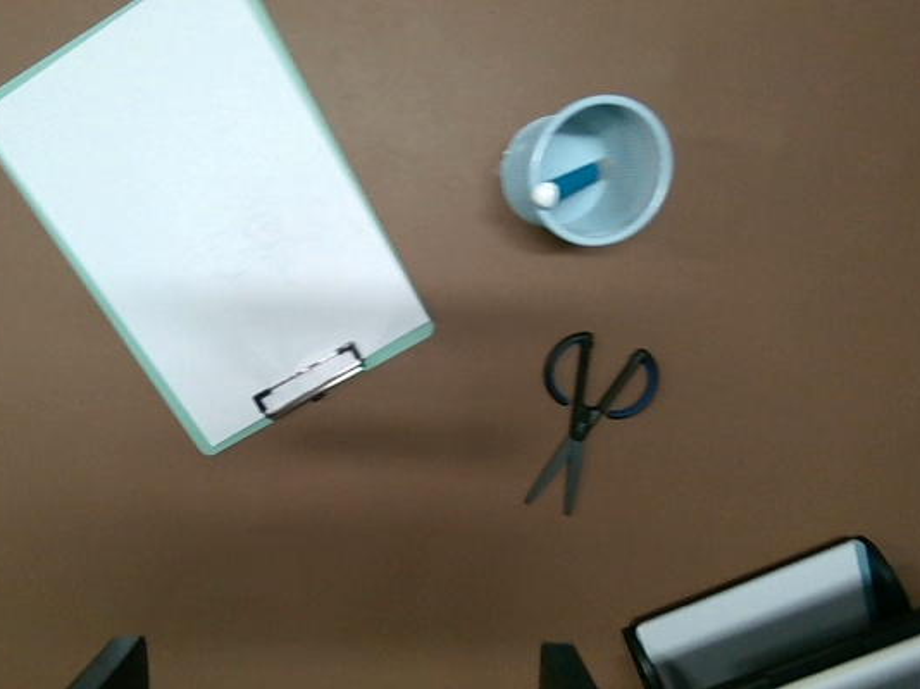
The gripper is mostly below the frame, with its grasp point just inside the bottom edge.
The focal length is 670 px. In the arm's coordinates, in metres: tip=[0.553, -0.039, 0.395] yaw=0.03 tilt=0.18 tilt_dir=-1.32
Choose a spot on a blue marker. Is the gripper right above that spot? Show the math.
Blue marker: at (548, 193)
Where the gripper would land: (355, 352)
Gap right in the image ≈ 0.121 m
Gap up in the image ≈ 0.117 m
Image right, in the arm's axes = (cos(yaw), sin(yaw)) = (cos(0.03), sin(0.03)) = (1.000, 0.030)
Image up, in the arm's axes = (-sin(yaw), cos(yaw)) = (-0.030, 1.000)
Move = gap right × image right + gap up × image up = 0.121 × (1.000, 0.030) + 0.117 × (-0.030, 1.000) = (0.117, 0.121) m
New position = tip + move = (0.553, -0.039) + (0.117, 0.121) = (0.670, 0.082) m
Distance to move = √(0.117² + 0.121²) = 0.168 m
Lined up (within 0.02 m)? 0.168 ≥ 0.02, so no
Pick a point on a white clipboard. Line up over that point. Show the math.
White clipboard: at (169, 147)
Where the gripper would land: (355, 352)
Gap right in the image ≈ -0.132 m
Gap up in the image ≈ 0.157 m
Image right, in the arm's axes = (cos(yaw), sin(yaw)) = (cos(0.03), sin(0.03)) = (1.000, 0.030)
Image up, in the arm's axes = (-sin(yaw), cos(yaw)) = (-0.030, 1.000)
Move = gap right × image right + gap up × image up = -0.132 × (1.000, 0.030) + 0.157 × (-0.030, 1.000) = (-0.137, 0.153) m
New position = tip + move = (0.553, -0.039) + (-0.137, 0.153) = (0.416, 0.114) m
Distance to move = √((-0.137)² + 0.153²) = 0.205 m
Lined up to begin with (within 0.02 m)? 0.205 ≥ 0.02, so no
